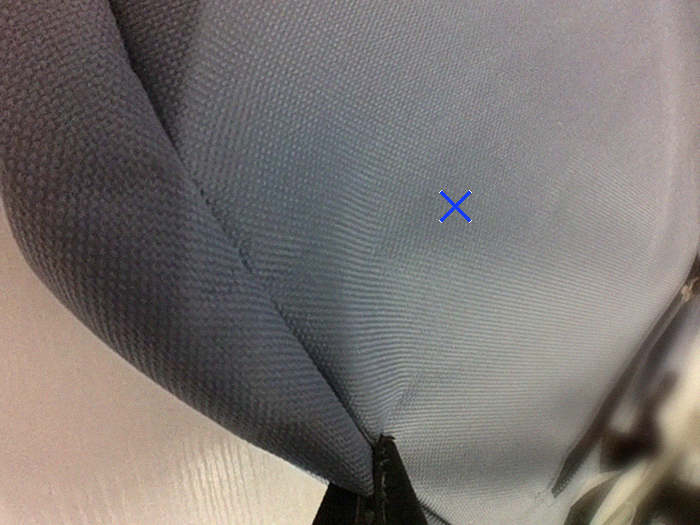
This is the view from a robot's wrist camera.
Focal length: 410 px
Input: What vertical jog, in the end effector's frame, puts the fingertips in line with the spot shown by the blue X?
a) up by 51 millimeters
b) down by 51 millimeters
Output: a)
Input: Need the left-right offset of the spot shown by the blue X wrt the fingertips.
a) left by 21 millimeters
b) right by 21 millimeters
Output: b)
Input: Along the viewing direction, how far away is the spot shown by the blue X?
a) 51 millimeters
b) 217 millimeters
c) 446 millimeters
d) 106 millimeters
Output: d)
